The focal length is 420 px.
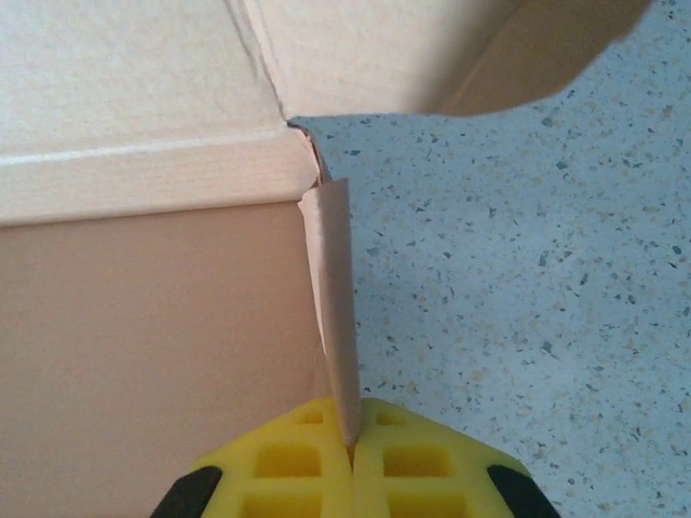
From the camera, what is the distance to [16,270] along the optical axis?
4.71 inches

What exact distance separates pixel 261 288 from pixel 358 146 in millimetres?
78

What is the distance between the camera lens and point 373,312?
0.518ft

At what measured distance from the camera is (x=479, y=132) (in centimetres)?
16.1

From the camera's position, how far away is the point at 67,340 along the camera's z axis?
4.67 inches

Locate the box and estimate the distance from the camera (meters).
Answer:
(151,313), 0.116 meters

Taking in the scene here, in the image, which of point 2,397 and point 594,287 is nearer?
point 2,397

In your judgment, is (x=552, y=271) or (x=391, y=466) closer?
(x=391, y=466)

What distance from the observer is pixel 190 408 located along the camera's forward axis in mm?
115

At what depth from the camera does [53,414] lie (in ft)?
0.392

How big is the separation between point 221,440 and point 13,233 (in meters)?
0.084

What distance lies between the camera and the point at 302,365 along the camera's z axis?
112 mm

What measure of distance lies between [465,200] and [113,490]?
14.8 cm

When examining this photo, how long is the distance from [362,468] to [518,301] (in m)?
0.111

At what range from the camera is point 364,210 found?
0.529 feet

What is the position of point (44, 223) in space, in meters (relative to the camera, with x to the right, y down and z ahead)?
(-0.085, -0.011, 0.118)

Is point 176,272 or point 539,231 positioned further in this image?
point 539,231

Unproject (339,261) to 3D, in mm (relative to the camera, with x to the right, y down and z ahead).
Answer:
(-1, 0, 69)
